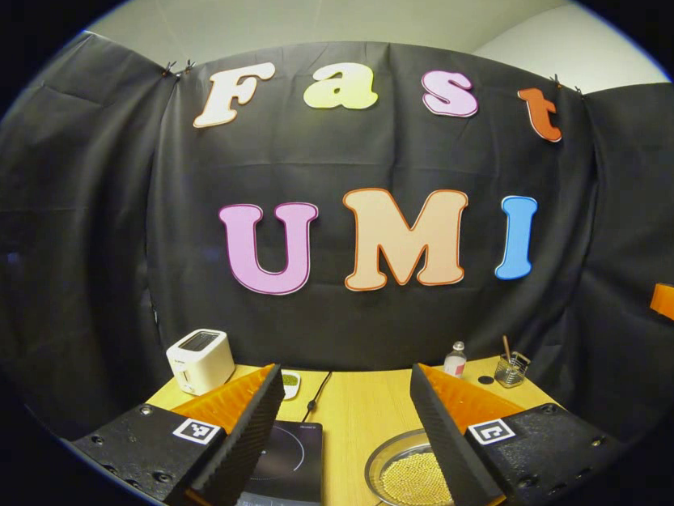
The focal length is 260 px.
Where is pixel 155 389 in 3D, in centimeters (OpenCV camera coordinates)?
(-72.9, 60.7, 69.9)

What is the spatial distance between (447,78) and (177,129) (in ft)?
3.10

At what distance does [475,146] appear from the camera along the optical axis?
24.50 inches

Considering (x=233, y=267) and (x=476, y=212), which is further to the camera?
(x=233, y=267)

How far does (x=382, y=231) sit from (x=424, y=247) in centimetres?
12.2

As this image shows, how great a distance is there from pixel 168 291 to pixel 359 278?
2.118 ft

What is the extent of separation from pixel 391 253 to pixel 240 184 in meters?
0.48

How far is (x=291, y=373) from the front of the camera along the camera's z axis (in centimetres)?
71.2

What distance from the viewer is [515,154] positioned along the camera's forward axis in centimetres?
60.9

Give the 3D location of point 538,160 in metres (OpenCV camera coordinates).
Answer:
(0.654, -0.346, 0.605)

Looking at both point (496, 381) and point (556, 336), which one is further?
point (556, 336)

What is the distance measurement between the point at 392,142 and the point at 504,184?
36.0cm

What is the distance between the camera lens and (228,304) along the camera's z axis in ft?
2.42

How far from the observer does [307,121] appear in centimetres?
65.6

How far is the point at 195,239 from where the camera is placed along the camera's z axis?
72.5 centimetres

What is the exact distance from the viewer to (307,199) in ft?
2.21

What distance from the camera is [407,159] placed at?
2.102 feet

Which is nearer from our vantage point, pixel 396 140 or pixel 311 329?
pixel 396 140

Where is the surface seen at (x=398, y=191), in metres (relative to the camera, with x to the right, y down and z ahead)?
(0.160, -0.184, 0.649)

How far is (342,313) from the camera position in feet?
2.33

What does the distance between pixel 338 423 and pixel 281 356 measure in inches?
12.53
